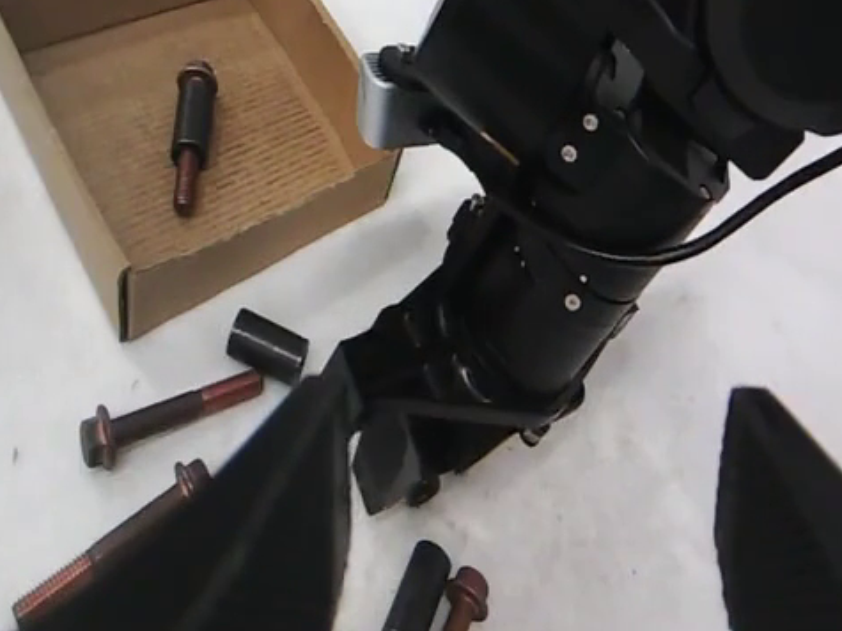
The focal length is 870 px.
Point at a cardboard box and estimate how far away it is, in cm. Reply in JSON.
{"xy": [93, 29], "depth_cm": 42.9}
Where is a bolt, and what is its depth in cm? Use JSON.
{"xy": [105, 436], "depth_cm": 30.5}
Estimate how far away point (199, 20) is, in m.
0.459
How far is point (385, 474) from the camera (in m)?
0.314
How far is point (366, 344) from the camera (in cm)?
29.8
